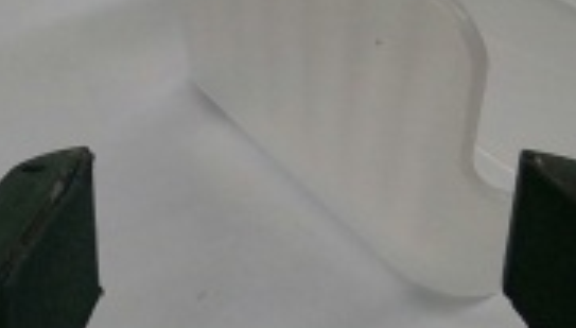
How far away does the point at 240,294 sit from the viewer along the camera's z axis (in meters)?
0.18

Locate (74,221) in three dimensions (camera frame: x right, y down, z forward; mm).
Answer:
(-28, 7, 88)

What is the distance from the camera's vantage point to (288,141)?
0.20 meters

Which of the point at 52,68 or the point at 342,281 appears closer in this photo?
the point at 342,281

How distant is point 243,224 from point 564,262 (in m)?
0.12

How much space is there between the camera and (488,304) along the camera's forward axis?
19.0 cm

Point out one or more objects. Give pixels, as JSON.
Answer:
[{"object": "clear plastic tub", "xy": [453, 49]}]

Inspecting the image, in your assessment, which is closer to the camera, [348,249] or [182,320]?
[182,320]

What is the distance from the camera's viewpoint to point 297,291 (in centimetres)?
18.7

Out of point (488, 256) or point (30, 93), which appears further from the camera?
point (30, 93)

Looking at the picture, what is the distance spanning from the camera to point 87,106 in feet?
0.75

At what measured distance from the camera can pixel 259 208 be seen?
0.21m

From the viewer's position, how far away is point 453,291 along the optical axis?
0.615 ft

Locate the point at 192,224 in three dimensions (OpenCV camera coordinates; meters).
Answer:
(-0.028, 0.018, 0.200)

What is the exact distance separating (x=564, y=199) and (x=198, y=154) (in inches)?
5.69

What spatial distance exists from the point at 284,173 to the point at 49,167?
0.13 meters

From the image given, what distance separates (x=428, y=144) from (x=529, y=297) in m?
0.06

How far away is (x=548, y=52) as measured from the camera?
0.20m
